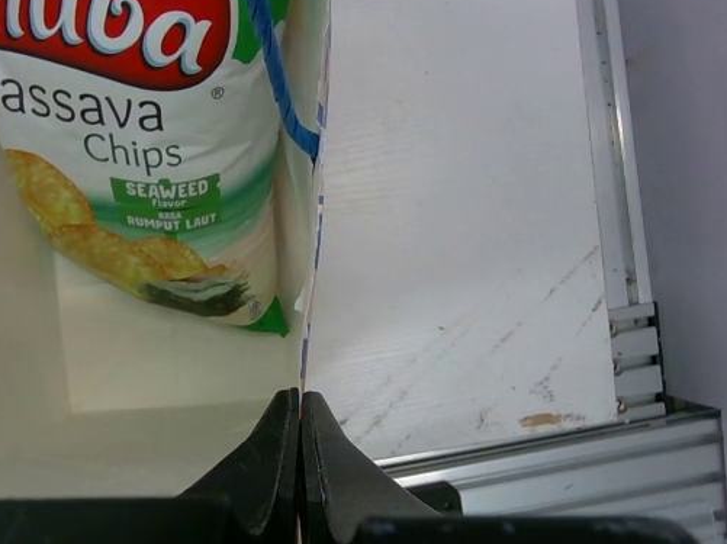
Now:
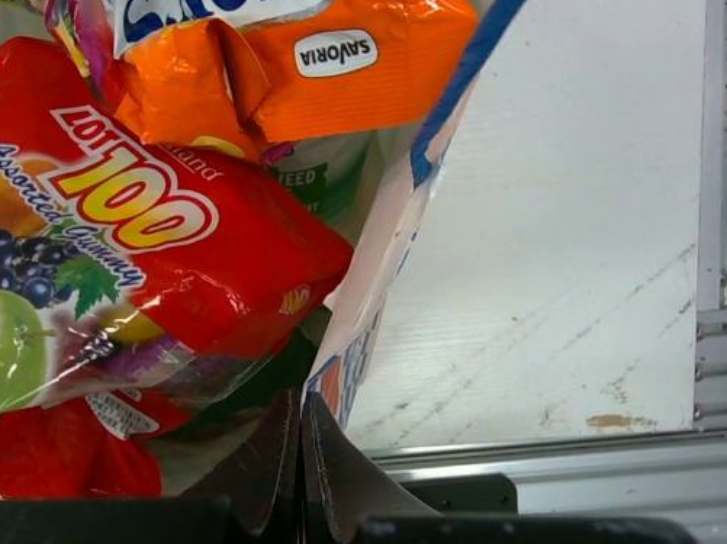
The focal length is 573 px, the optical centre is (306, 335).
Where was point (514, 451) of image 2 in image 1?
[454, 459]
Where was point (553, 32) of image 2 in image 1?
[448, 62]
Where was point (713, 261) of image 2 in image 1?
[617, 262]
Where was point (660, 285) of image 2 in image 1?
[572, 286]
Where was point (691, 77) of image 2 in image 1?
[575, 97]
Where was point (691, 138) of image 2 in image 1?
[582, 150]
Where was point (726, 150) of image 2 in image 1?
[614, 159]
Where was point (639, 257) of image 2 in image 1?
[549, 262]
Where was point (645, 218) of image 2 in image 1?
[550, 225]
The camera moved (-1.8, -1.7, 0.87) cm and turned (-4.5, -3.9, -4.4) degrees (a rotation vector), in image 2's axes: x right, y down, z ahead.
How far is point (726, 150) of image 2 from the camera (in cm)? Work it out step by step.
Match in image 1: (614, 159)
Lens distortion: small
Corrected for the turn = (614, 159) rotated by (4.5, 3.9, 4.4) degrees = (691, 128)
Disparity in x = 691 - 726 = -35 px
Pixels from centre = 691 - 306 = 385 px
Depth = (focal length × move right - pixels from centre × move ahead) / disparity = (573 × (-1.8) - 385 × 0.87) / (-35) = (-1031.4 - 334.95) / (-35) = -1366.35 / (-35) = 39.0 cm
